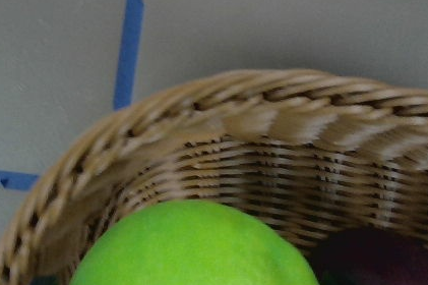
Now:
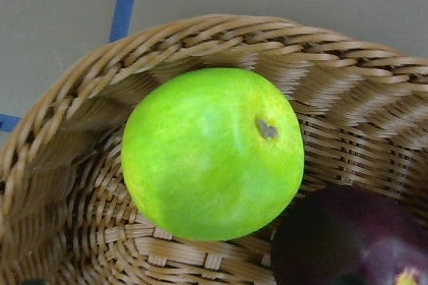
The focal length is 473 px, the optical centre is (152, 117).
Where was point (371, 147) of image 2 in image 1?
[408, 179]
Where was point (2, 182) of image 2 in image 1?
[6, 268]
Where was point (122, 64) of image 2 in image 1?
[131, 133]
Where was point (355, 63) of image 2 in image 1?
[391, 112]
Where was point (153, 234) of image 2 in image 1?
out of view
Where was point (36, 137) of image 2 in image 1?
[40, 218]
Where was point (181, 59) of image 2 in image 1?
[196, 123]
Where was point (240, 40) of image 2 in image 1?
[261, 97]
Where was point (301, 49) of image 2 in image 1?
[330, 101]
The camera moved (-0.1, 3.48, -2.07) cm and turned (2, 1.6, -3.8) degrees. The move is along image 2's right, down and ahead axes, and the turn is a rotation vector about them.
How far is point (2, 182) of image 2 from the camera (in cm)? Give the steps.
Match in image 1: (6, 268)
Lens distortion: small
With the camera's turn undone = (6, 268) rotated by (-2, -1.6, 3.8) degrees = (-21, 277)
Disparity in y = 277 - 182 = 95 px
Pixels from centre = 277 - 117 = 160 px
Depth = (focal length · move down - pixels from centre · move ahead) / disparity = (473 · 3.48 - 160 · (-2.07)) / 95 = (1646.04 - (-331.2)) / 95 = 1977.24 / 95 = 20.8 cm
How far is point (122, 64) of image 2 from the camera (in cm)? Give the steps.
Match in image 1: (131, 133)
Lens distortion: small
With the camera's turn undone = (131, 133) rotated by (-2, -1.6, 3.8) degrees = (116, 148)
Disparity in y = 148 - 64 = 84 px
Pixels from centre = 148 - 117 = 31 px
Depth = (focal length · move down - pixels from centre · move ahead) / disparity = (473 · 3.48 - 31 · (-2.07)) / 84 = (1646.04 - (-64.17)) / 84 = 1710.21 / 84 = 20.4 cm
